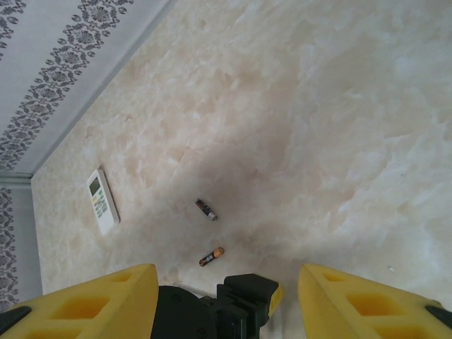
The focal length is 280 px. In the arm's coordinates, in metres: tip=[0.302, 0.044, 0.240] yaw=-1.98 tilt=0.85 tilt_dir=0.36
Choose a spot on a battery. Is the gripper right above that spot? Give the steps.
Battery: pixel (219, 252)
Where the gripper would land: (371, 229)
Error right in the picture ≈ -0.186 m
Error up in the picture ≈ -0.038 m
Picture right, in the arm's axes = (cos(yaw), sin(yaw)) = (cos(-1.98), sin(-1.98)) = (-0.398, -0.917)
Picture up, in the arm's axes = (-sin(yaw), cos(yaw)) = (0.917, -0.398)
Move = error right * picture right + error up * picture up = -0.186 * (-0.398, -0.917) + (-0.038) * (0.917, -0.398) = (0.039, 0.186) m
Target = tip + move = (0.302, 0.044) + (0.039, 0.186) = (0.341, 0.230) m
Length of the move = sqrt(0.039^2 + 0.186^2) = 0.190 m
Lined up (within 0.02 m)? 0.190 >= 0.02, so no
